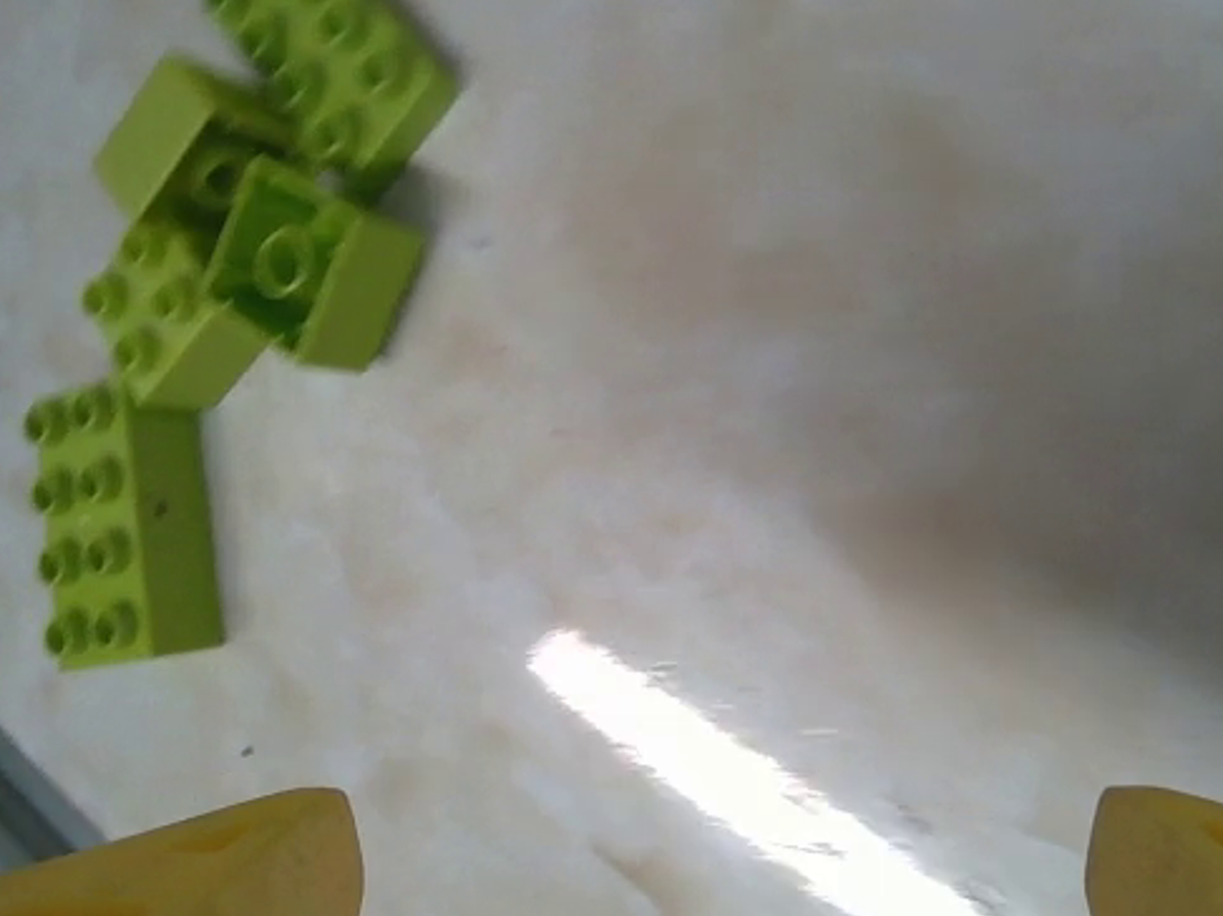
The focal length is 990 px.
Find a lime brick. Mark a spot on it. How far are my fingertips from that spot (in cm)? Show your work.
Where the fingertips would meet: at (724, 837), depth ≈ 9.3 cm
Lime brick: at (122, 489), depth ≈ 21.6 cm
Forward = object depth − fingertip depth = 21.6 − 9.3 = 12.3 cm
Right of the fingertips ≈ -13.2 cm
Down from the fingertips ≈ -3.0 cm
Straight-line distance = √(forward² + right² + down²) = √(12.3² + (-13.2)² + (-3.0)²) = 18.3 cm
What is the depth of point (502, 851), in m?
0.196
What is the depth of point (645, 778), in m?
0.184
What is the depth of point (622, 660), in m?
0.186
